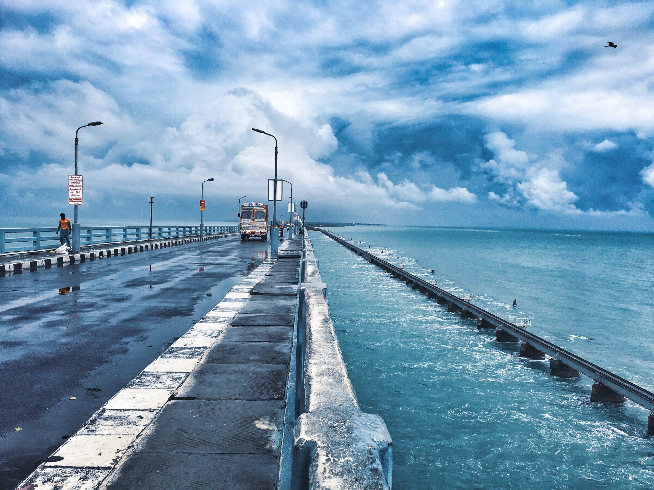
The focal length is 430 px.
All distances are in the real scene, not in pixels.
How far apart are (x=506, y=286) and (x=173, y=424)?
33424 mm

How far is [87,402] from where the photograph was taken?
17.3 ft

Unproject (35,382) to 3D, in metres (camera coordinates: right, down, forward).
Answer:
(-3.93, 1.85, 5.82)

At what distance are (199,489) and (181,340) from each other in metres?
4.39

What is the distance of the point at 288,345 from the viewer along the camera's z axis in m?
6.32

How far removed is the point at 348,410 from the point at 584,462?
21.3 feet

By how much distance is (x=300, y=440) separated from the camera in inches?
90.7

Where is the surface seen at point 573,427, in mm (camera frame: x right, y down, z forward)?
(4756, 3526, 8336)

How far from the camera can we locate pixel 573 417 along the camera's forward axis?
882 cm

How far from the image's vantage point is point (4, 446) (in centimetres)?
419

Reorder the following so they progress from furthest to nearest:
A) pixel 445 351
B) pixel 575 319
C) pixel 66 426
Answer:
pixel 575 319 → pixel 445 351 → pixel 66 426

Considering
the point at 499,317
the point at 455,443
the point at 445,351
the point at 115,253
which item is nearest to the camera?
the point at 455,443

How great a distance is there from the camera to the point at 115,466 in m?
3.12

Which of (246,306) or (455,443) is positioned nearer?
(455,443)

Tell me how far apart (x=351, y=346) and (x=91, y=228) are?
23.0 metres

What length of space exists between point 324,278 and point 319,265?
1094 centimetres

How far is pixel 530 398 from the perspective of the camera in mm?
9727

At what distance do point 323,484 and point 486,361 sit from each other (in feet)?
37.6

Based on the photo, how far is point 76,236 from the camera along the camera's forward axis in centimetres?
2311

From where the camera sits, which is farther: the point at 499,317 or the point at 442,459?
the point at 499,317

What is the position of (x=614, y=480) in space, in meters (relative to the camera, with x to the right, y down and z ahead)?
(4.40, 3.62, 6.63)

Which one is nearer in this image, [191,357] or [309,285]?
[191,357]

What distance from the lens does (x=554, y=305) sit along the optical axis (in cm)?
2633
